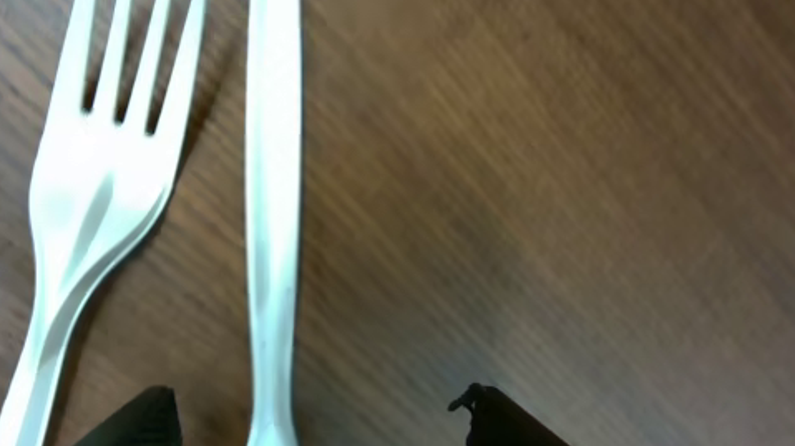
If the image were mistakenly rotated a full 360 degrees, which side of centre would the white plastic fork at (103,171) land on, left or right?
Left
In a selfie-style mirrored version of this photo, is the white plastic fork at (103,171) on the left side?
No
